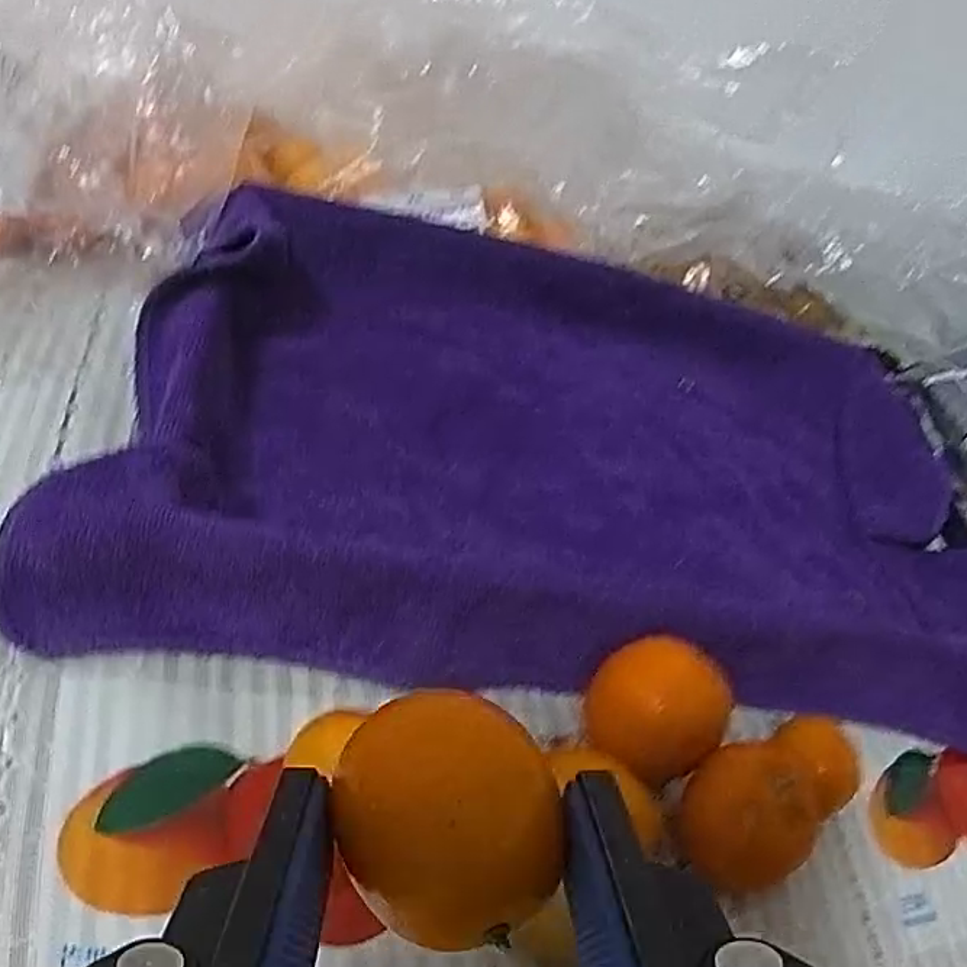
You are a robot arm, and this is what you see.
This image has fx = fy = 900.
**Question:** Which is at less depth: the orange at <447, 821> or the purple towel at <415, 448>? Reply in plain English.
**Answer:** Of the orange at <447, 821> and the purple towel at <415, 448>, nearest the camera position is the orange.

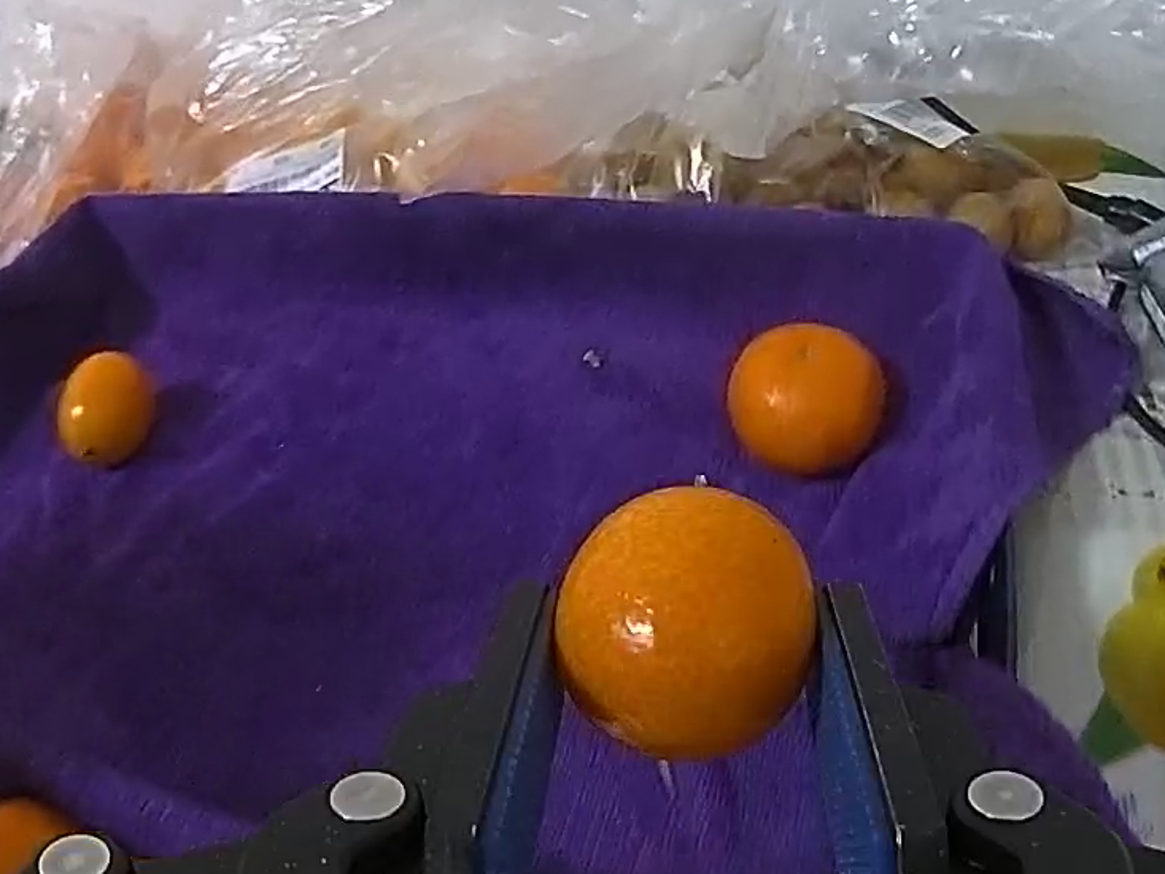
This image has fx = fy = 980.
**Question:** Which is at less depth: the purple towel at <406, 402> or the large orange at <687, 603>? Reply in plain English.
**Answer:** Of the purple towel at <406, 402> and the large orange at <687, 603>, nearest the camera position is the large orange.

